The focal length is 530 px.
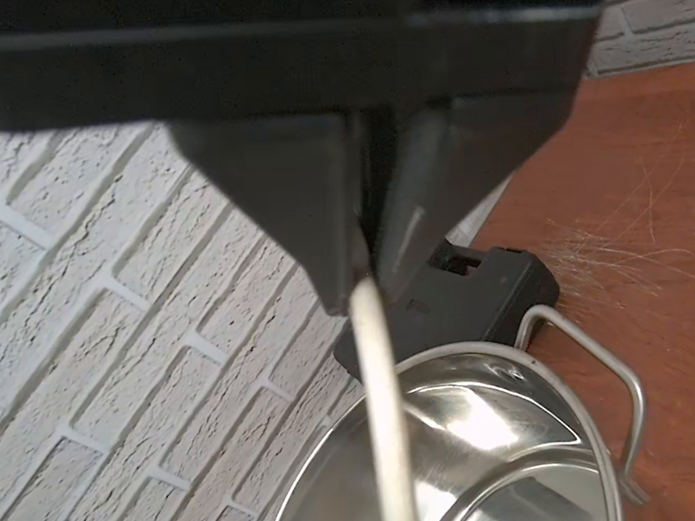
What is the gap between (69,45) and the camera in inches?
2.64

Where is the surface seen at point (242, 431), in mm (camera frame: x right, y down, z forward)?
(-116, 187, 629)

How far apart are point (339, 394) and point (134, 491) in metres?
0.236

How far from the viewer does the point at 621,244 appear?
1.612 ft

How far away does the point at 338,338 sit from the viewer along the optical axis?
0.660 metres

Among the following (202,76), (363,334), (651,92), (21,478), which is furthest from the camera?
(651,92)

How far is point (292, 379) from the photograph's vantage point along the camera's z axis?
64.6 cm

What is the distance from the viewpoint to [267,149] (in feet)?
0.276

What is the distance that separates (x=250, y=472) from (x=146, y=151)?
338 mm

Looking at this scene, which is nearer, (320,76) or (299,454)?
(320,76)

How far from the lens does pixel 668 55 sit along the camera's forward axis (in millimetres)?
601

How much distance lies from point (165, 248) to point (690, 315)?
0.490 meters

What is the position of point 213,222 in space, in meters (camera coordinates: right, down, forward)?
(-0.127, -0.030, 0.590)

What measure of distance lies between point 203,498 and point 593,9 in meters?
0.645

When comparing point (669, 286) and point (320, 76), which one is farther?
point (669, 286)

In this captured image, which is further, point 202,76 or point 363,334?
point 363,334

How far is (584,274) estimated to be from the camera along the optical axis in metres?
0.502

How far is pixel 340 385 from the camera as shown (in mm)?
673

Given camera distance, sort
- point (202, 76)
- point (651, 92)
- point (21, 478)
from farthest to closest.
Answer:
1. point (651, 92)
2. point (21, 478)
3. point (202, 76)

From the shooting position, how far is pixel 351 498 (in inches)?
14.84

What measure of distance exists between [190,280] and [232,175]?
520 mm

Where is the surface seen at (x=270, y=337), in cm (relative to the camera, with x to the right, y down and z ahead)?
(-8.1, 8.7, 63.1)

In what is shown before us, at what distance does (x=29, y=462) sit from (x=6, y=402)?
59 mm
